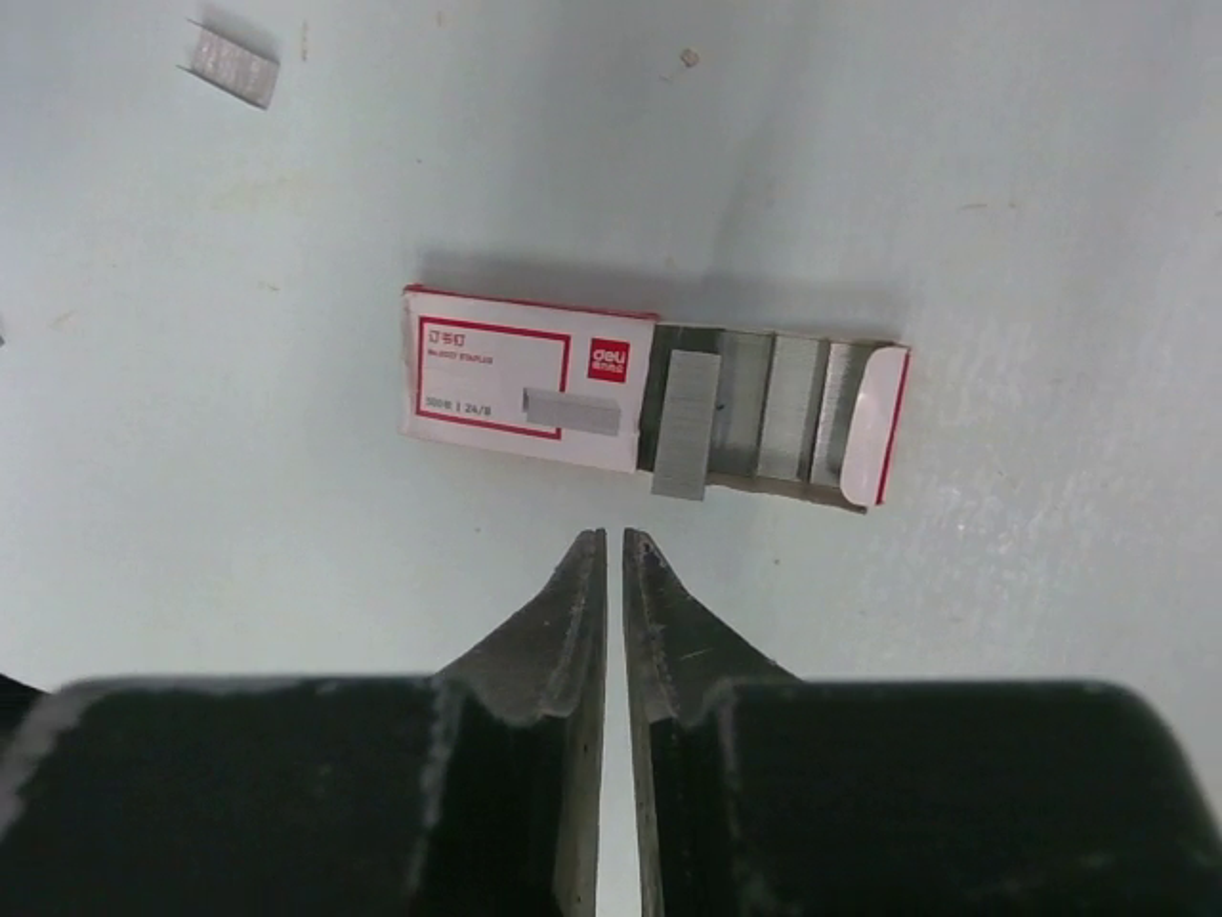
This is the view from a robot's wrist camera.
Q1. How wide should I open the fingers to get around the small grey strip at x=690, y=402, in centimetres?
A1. About 1.2 cm across.

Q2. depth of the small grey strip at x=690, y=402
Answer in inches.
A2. The depth is 7.0 in.

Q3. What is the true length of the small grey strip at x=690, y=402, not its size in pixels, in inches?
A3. I'd guess 1.4 in.

